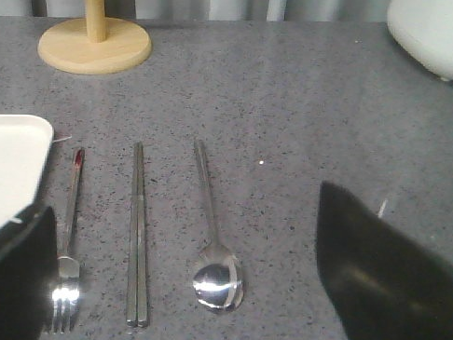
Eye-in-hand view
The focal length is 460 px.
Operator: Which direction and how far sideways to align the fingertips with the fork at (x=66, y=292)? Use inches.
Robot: left 3.3 in
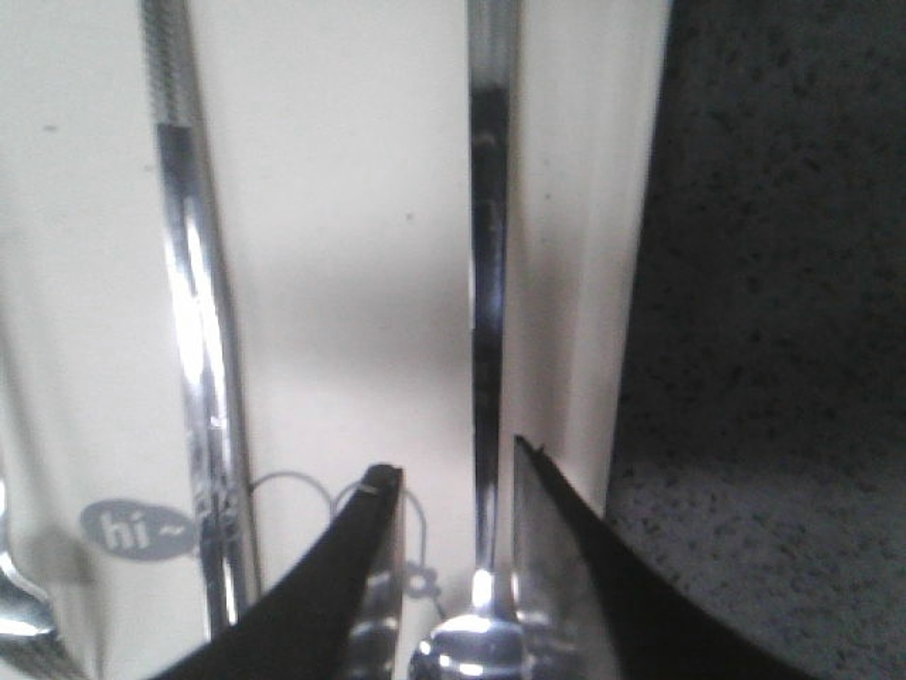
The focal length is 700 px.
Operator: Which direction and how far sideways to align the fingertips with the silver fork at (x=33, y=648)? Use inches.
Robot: left 4.3 in
